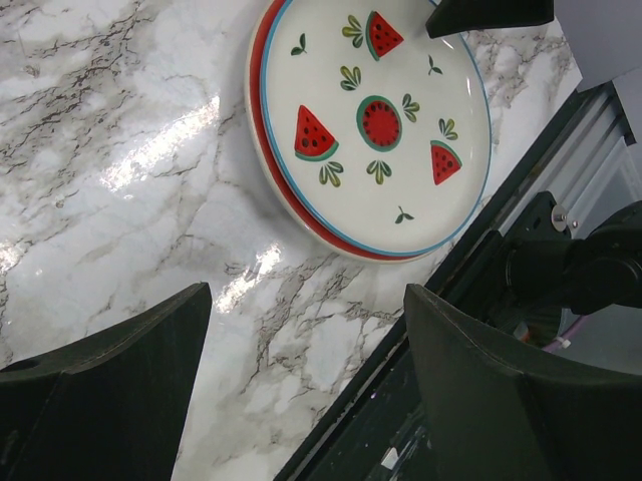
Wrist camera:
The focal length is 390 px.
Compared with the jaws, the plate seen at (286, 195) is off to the left.
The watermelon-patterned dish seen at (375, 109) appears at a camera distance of 29 centimeters.
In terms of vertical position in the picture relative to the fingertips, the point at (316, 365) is further down.
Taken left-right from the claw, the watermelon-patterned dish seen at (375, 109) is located 4 centimeters right.
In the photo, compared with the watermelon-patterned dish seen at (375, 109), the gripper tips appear lower.
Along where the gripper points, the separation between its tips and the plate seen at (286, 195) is 10 centimeters.
